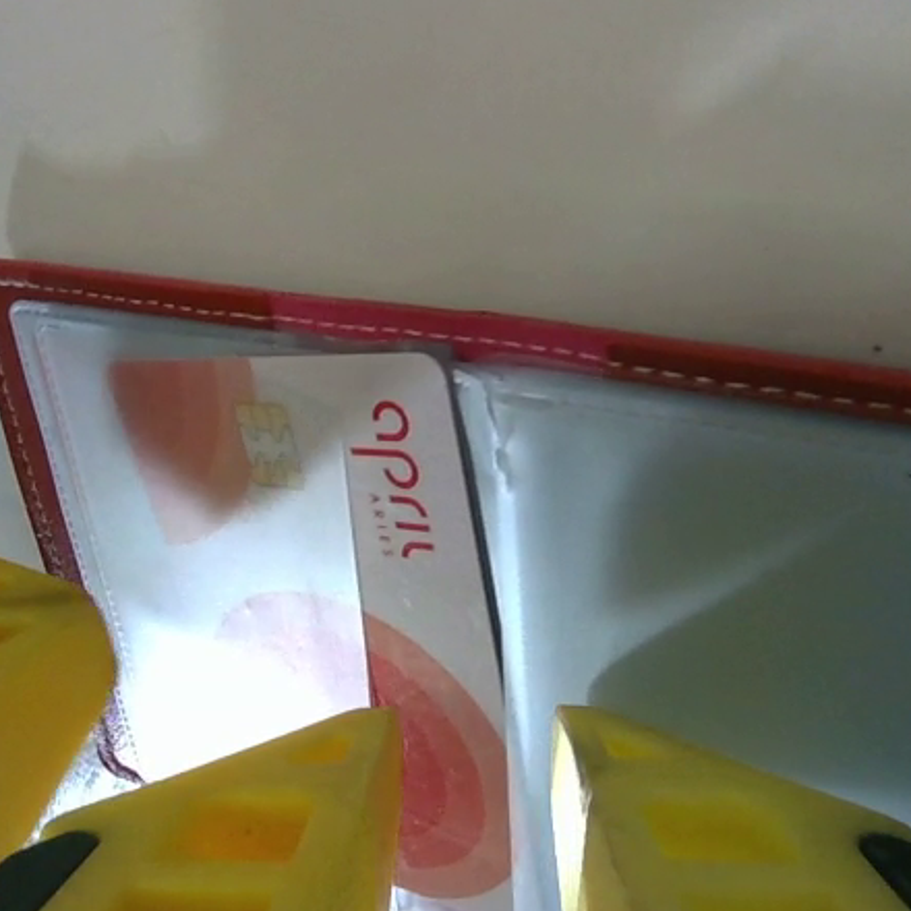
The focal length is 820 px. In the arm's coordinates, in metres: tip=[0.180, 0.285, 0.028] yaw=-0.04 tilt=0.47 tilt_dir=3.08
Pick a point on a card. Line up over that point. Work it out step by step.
Card: at (408, 500)
Where the gripper would land: (511, 698)
Error right in the picture: about -0.013 m
Error up in the picture: about 0.025 m
Picture right, in the arm's axes = (cos(yaw), sin(yaw)) = (cos(-0.04), sin(-0.04)) = (0.999, -0.040)
Picture up, in the arm's axes = (-sin(yaw), cos(yaw)) = (0.040, 0.999)
Move = error right * picture right + error up * picture up = -0.013 * (0.999, -0.040) + 0.025 * (0.040, 0.999) = (-0.012, 0.025) m
New position = tip + move = (0.180, 0.285) + (-0.012, 0.025) = (0.168, 0.310) m
Distance to move = sqrt((-0.012)^2 + 0.025^2) = 0.028 m
Lined up to begin with (within 0.02 m)? 0.028 >= 0.02, so no
